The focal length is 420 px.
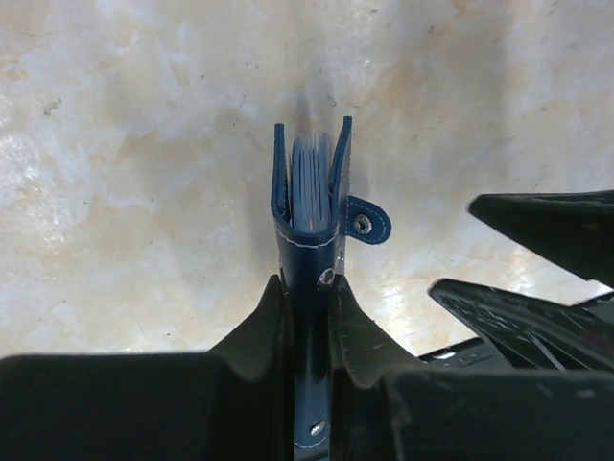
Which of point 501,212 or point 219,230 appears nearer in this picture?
point 501,212

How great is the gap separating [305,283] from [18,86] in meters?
0.137

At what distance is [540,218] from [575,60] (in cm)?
9.8

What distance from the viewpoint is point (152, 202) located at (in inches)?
7.40

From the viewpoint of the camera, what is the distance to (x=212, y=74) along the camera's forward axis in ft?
0.558

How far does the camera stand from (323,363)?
0.417 ft

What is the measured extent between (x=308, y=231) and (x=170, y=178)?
10.5cm

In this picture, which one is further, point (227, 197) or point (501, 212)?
point (227, 197)

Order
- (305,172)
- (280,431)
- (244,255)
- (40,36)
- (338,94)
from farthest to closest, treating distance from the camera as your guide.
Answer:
(244,255) → (338,94) → (40,36) → (305,172) → (280,431)

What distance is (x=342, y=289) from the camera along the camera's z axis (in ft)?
0.402

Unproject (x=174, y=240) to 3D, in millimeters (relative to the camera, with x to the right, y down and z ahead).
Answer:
(-64, 5, 199)

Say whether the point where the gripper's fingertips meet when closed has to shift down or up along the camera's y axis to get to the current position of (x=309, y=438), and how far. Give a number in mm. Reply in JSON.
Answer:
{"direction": "down", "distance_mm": 55}

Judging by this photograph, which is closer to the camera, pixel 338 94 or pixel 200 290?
pixel 338 94

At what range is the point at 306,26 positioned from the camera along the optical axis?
0.170 m

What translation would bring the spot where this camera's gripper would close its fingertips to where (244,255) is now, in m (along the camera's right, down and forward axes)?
(-0.034, -0.006, 0.062)

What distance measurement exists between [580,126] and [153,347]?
0.858 feet

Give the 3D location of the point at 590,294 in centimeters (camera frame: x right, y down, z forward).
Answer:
(20.2, 4.5, 29.0)

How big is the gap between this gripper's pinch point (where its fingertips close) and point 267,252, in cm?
6.9

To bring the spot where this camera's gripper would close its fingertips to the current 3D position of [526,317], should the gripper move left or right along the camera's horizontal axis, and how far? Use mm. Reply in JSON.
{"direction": "right", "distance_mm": 71}

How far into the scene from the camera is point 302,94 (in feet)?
0.596

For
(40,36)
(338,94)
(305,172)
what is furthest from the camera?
(338,94)

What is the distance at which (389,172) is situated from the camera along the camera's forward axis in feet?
0.685

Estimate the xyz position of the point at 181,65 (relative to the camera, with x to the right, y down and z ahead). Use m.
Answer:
(-0.050, -0.066, 0.166)

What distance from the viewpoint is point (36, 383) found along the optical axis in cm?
3.3

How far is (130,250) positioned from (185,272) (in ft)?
0.091

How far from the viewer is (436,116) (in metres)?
0.201
